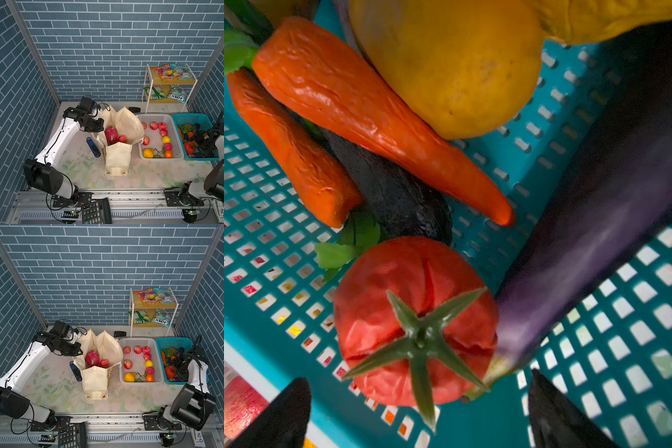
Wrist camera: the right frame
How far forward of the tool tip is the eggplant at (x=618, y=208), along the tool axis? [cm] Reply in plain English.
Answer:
To be level with the eggplant at (x=618, y=208), the gripper must still advance 3.6 centimeters.
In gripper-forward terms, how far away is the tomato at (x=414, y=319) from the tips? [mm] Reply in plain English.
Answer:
The tomato at (x=414, y=319) lies ahead of the gripper tips, along the gripper axis, by 14 millimeters.
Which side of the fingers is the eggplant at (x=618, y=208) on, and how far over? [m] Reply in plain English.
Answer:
Measured sideways from the fingers, the position of the eggplant at (x=618, y=208) is 0.084 meters right.
